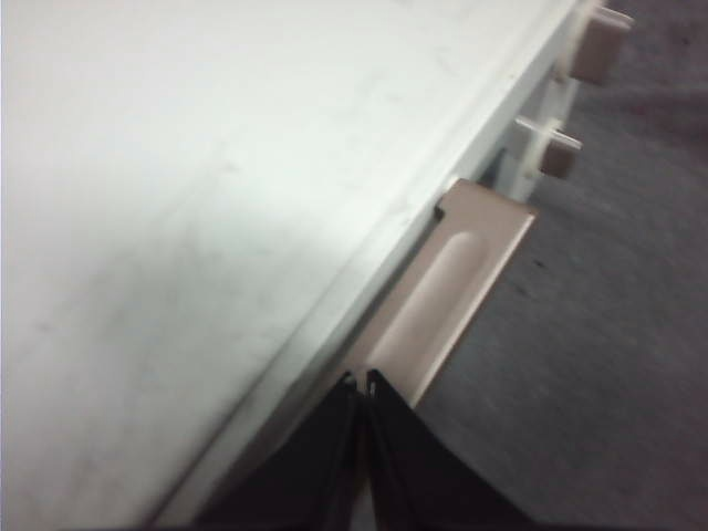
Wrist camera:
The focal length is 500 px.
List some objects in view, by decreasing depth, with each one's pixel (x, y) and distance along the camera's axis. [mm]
white plastic cabinet: [202, 200]; 146 mm
beige plastic drawer: [409, 335]; 127 mm

